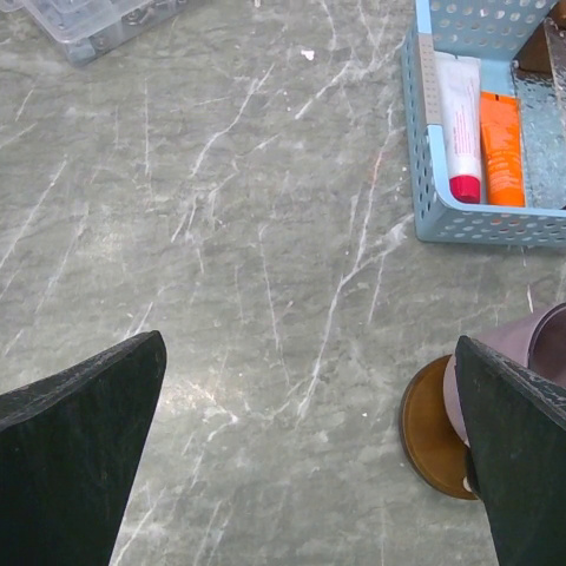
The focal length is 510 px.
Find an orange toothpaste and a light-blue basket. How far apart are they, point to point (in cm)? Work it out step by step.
Orange toothpaste: pixel (498, 106), depth ≈ 46.5 cm
Light-blue basket: pixel (481, 28), depth ≈ 45.2 cm
Offset across the image ≈ 6.8 cm
Depth offset = 46.5 - 45.2 = 1.3 cm
Straight-line distance = √(offset across the image² + depth offset²) = √(6.8² + 1.3²) = 6.9 cm
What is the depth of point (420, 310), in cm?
40.6
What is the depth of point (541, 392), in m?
0.099
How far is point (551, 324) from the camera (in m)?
0.289
